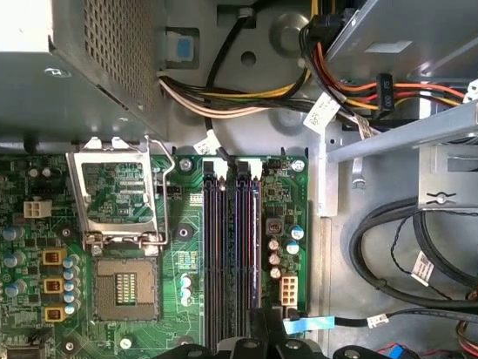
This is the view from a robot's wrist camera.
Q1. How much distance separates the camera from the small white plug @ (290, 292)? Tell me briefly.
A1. Depth: 0.219 m.

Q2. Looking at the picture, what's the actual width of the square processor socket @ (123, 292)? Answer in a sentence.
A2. That'd be about 0.039 m.

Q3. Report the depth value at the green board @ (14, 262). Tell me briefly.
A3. 0.208 m.

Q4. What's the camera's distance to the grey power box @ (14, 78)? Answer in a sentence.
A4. That's 0.095 m.

